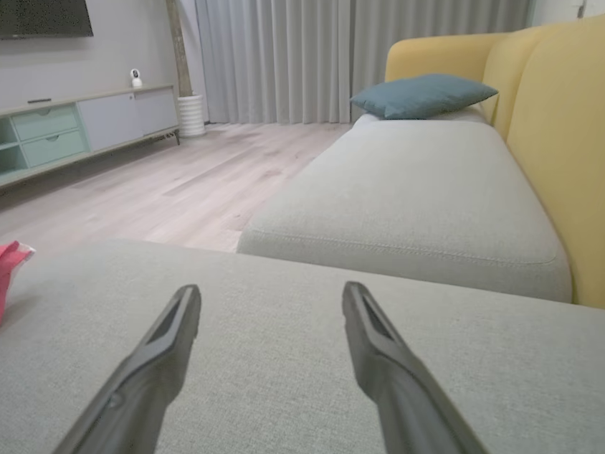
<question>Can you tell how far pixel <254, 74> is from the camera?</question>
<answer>385.5 centimeters</answer>
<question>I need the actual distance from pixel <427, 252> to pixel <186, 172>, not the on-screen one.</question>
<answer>203.3 centimeters</answer>
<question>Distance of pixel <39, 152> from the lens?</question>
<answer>197.9 centimeters</answer>
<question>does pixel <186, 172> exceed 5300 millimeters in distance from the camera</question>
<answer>no</answer>
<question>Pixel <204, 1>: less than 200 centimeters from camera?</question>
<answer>no</answer>
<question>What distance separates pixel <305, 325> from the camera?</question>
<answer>34.1 centimeters</answer>
